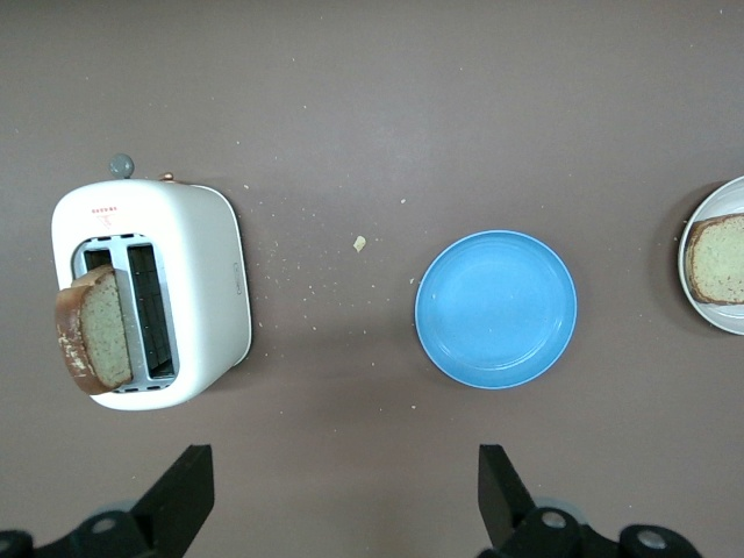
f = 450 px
Q: Splitting the photo into two halves along a vertical line through the gripper, is the toaster missing from the left or right part?
A: right B: left
A: A
Q: In a left-to-right mirrored copy of this picture, which half holds the toaster: left or right?
A: left B: right
A: B
